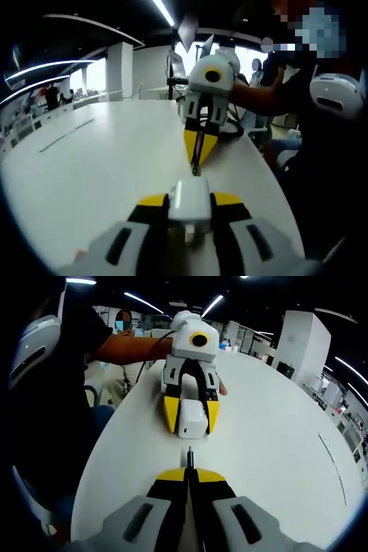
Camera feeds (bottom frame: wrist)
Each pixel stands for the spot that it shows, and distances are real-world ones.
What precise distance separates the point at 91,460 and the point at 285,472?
0.926ft

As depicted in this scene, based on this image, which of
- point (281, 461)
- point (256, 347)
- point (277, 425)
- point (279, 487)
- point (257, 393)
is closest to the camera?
point (279, 487)

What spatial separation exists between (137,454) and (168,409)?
7.3cm

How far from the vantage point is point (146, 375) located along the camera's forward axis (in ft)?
1.034

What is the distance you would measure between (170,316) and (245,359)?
18.282 feet

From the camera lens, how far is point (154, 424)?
0.588 ft

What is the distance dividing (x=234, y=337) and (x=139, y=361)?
22.560 feet

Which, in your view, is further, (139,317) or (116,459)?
(139,317)

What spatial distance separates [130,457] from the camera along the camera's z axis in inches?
5.13

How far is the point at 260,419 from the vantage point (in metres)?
0.233

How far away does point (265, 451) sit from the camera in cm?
16.7

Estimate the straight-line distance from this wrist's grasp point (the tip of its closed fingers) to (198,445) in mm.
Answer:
38

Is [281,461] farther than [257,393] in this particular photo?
No

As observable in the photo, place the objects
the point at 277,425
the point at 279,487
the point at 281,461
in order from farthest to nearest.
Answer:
the point at 277,425
the point at 281,461
the point at 279,487

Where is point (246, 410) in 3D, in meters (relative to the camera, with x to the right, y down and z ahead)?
(0.129, -0.016, 0.253)

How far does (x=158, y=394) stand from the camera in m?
0.246

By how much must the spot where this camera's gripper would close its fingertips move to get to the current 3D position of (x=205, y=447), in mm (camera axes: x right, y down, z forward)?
(10, -14, 33)

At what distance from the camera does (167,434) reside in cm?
16.9

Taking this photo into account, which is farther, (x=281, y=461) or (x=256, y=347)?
(x=256, y=347)

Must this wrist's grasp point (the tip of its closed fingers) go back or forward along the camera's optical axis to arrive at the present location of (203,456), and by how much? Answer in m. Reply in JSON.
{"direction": "forward", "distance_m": 0.022}

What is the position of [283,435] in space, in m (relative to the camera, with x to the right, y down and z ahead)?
(0.201, 0.039, 0.204)

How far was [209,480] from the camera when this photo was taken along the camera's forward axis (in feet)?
0.294

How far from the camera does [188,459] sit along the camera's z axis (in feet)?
0.428

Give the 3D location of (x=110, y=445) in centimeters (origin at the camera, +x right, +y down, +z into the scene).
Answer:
(-10.6, 3.8, 13.5)

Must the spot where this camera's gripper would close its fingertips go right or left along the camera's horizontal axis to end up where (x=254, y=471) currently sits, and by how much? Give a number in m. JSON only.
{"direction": "right", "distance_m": 0.078}

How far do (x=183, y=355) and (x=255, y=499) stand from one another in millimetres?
227

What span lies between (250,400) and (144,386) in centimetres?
27.4
